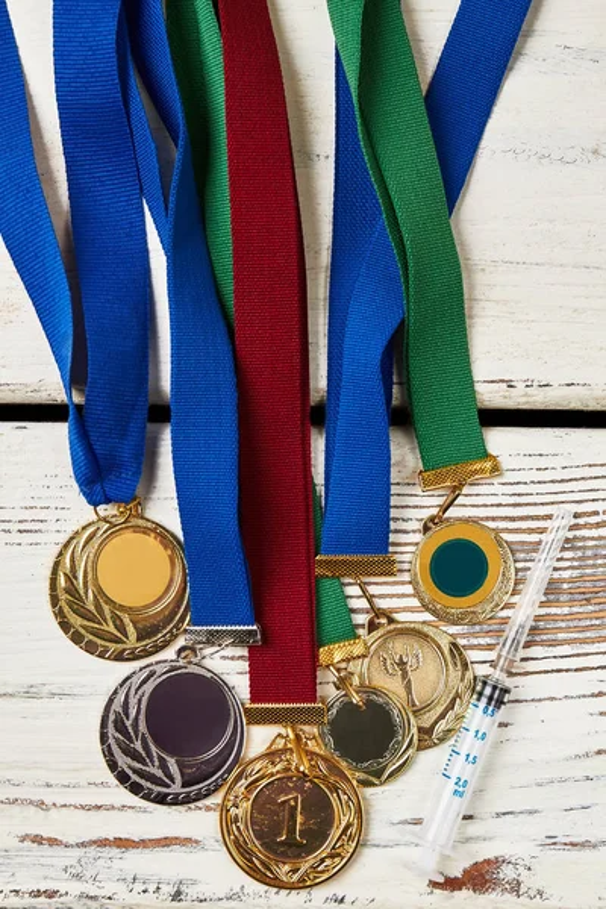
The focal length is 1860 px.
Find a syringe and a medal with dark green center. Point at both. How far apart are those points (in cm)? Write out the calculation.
Syringe: pixel (485, 711), depth ~ 58.3 cm
Medal with dark green center: pixel (462, 571), depth ~ 58.8 cm
Offset in the image plane ~ 4.4 cm
Depth offset = 58.8 - 58.3 = 0.5 cm
Straight-line distance = sqrt(offset in the image plane**2 + depth offset**2) = sqrt(4.4**2 + 0.5**2) = 4.4 cm
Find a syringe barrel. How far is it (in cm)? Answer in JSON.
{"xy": [462, 767], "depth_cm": 58.3}
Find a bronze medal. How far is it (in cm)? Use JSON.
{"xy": [291, 814], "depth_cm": 58.1}
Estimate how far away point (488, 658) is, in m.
0.593
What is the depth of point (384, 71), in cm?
59.8
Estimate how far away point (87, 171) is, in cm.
59.4
